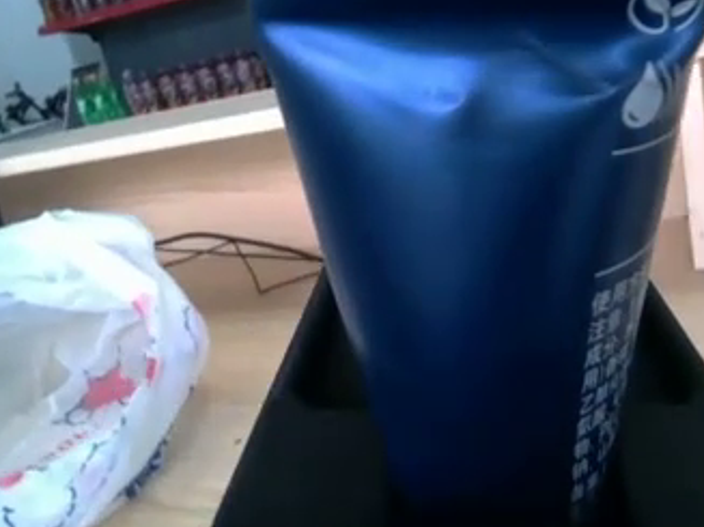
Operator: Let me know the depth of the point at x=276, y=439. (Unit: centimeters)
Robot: 7.8 cm
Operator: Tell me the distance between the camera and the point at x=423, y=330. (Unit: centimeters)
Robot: 6.1 cm
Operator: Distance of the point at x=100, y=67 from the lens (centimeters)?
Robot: 245.3 cm
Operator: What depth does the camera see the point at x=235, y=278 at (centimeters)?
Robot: 74.4 cm
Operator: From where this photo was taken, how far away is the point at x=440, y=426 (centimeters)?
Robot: 6.6 cm
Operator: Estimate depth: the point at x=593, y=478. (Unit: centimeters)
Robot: 7.0 cm
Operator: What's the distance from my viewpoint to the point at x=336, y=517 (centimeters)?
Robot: 7.0 cm
